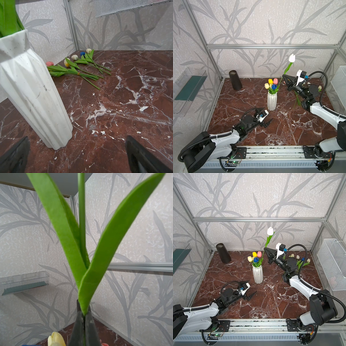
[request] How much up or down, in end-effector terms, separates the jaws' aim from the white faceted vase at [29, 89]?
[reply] Up by 0.014 meters
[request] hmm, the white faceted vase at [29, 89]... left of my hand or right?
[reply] Left
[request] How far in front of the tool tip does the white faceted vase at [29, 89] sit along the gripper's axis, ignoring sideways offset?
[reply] 0.074 meters
